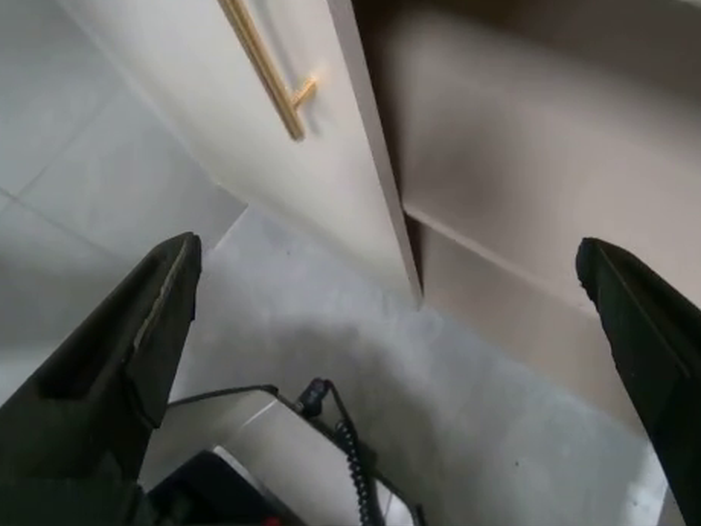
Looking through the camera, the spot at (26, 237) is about 67.0 centimetres away.
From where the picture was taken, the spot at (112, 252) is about 79.2 centimetres away.
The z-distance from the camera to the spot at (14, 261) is 67.5 centimetres.
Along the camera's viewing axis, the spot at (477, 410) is 77.3 centimetres out.
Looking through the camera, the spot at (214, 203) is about 91.6 centimetres away.
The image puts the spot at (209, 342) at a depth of 92.2 centimetres.
